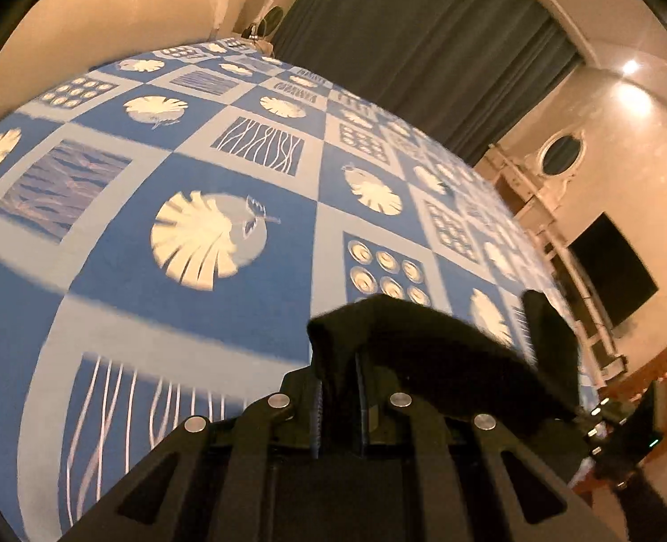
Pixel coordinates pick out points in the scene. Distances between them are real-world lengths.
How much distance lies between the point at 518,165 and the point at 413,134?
2126 mm

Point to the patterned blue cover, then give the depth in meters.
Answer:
[195, 128], 0.366 meters

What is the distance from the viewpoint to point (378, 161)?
2.069 ft

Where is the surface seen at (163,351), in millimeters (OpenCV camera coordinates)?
(-126, 59, 170)

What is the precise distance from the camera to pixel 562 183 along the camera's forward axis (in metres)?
1.912

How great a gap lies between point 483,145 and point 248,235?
3283mm

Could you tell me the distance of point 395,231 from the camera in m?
0.448

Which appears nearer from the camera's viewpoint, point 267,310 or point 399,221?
point 267,310

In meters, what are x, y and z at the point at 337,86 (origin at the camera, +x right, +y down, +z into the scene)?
(0.017, -0.927, 1.152)

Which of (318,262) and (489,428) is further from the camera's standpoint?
(318,262)

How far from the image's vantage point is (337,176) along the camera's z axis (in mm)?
474

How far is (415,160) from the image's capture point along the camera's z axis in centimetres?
82.2

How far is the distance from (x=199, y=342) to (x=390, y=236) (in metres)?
0.328

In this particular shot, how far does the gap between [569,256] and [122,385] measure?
2534 millimetres

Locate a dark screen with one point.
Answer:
(614, 274)

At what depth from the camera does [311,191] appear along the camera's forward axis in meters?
0.399

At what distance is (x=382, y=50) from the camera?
6.336 feet

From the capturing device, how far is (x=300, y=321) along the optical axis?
0.251m

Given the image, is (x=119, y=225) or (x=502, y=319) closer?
(x=119, y=225)
